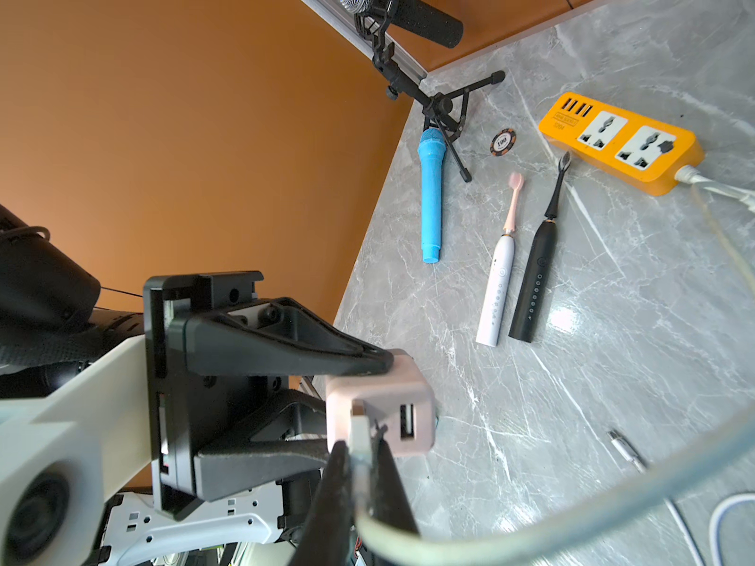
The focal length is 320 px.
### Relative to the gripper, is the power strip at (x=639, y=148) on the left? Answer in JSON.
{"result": false}

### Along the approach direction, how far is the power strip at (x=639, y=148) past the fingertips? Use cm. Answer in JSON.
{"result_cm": 26.7}

